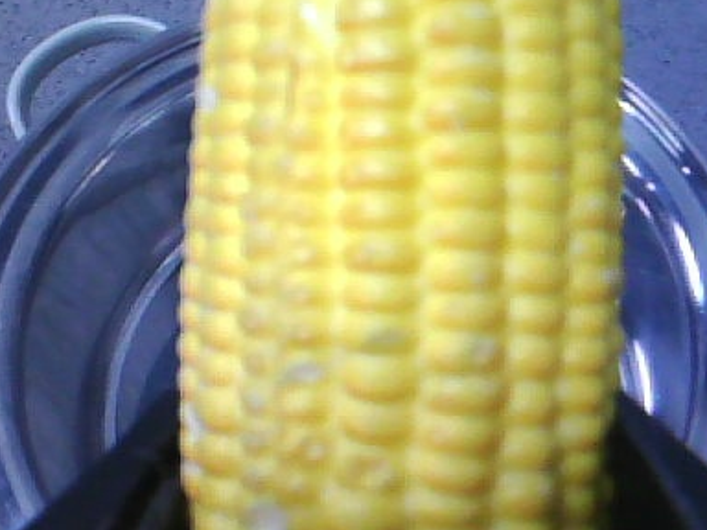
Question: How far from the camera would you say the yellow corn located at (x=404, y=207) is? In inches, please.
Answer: ~3.2in

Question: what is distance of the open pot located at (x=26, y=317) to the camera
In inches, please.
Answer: ~10.9in

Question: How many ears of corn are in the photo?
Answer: Just one

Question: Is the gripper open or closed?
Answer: It looks open, with its dark fingers apart on either side of the corn.

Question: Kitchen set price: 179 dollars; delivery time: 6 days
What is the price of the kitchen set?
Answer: 179 dollars

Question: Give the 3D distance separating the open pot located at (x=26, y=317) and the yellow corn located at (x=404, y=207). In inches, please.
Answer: ~8.7in

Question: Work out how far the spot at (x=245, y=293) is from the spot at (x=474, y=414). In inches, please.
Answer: ~0.9in

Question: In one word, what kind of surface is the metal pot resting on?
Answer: Countertop

